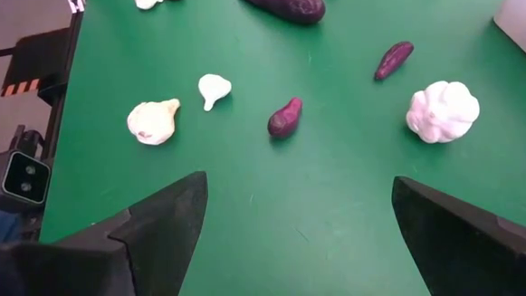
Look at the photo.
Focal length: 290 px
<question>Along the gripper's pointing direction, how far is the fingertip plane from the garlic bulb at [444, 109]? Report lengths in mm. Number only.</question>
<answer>156</answer>
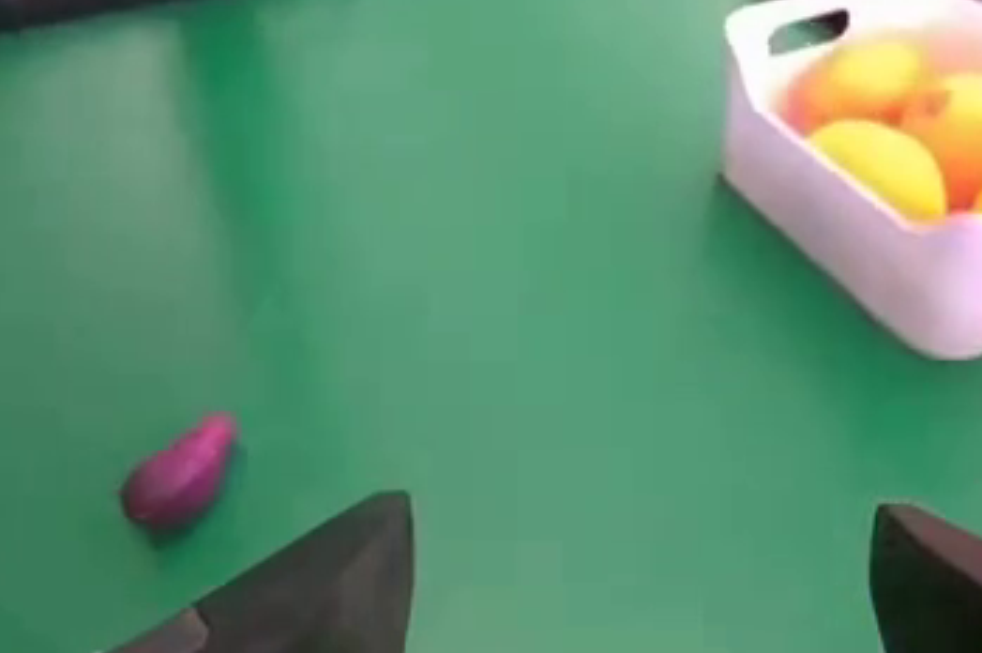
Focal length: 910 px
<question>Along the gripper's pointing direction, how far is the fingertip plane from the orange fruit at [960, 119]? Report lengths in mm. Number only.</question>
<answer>343</answer>
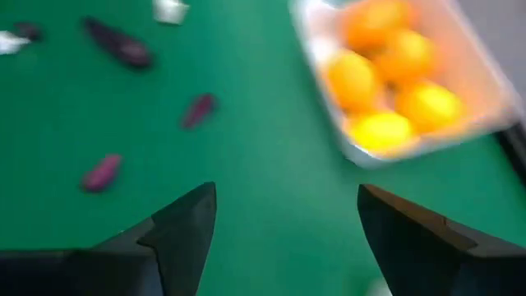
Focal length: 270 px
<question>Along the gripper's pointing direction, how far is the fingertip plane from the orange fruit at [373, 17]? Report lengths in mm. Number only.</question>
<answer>226</answer>
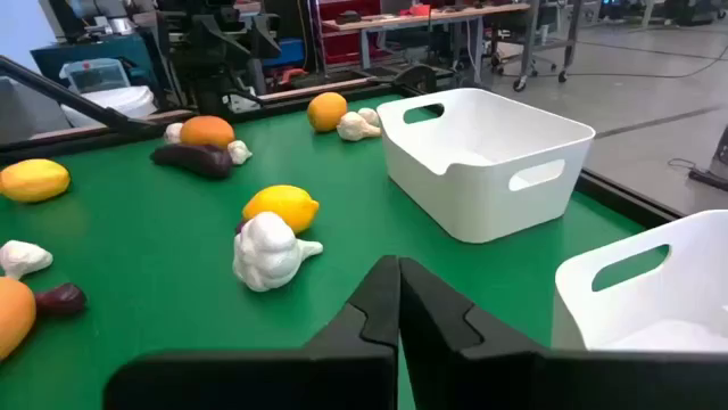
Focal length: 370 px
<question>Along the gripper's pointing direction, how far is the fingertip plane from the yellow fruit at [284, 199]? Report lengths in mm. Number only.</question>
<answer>217</answer>
